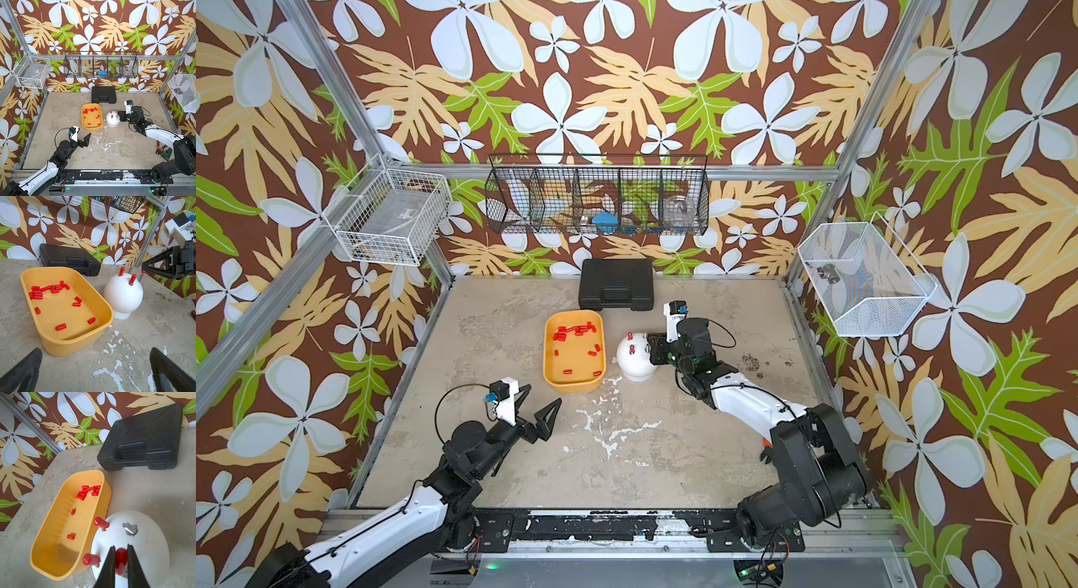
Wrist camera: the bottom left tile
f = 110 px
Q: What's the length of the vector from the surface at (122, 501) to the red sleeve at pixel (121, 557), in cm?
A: 21.3 cm
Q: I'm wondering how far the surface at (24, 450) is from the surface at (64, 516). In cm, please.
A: 49.9 cm
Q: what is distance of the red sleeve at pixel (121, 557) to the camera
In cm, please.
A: 8.8 cm
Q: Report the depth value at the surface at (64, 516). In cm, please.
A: 37.3 cm
